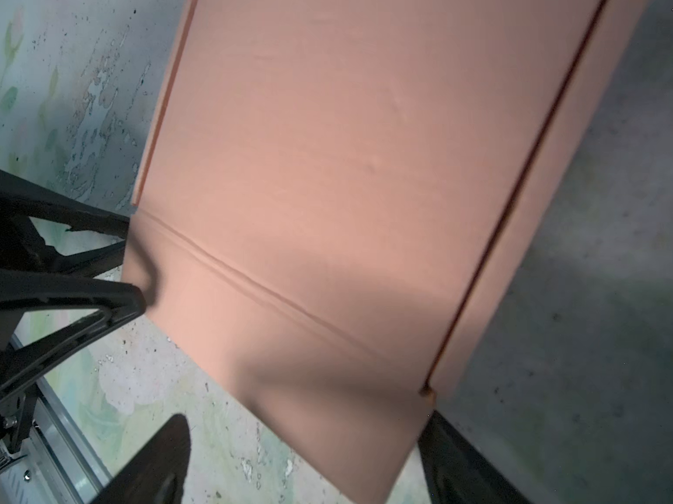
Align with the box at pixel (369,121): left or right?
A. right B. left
A
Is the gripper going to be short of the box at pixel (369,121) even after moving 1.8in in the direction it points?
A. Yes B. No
B
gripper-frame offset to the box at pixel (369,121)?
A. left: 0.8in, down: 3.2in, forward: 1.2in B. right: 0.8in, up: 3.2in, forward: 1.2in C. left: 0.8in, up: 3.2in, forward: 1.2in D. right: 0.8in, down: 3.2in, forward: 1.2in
B
